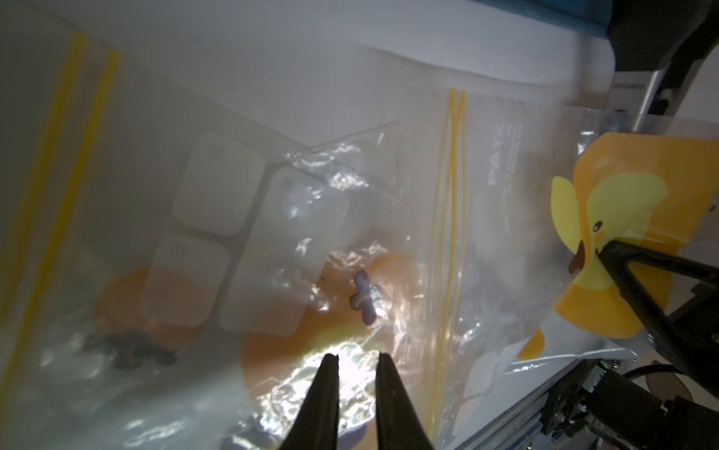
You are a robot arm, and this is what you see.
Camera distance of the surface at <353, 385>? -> That's 12.5 centimeters.
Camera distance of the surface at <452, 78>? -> That's 10.0 centimeters.
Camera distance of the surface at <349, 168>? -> That's 9.0 centimeters.
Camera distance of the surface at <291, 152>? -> That's 8.1 centimeters.
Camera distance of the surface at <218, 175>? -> That's 7.4 centimeters.
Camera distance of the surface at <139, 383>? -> That's 8.1 centimeters.
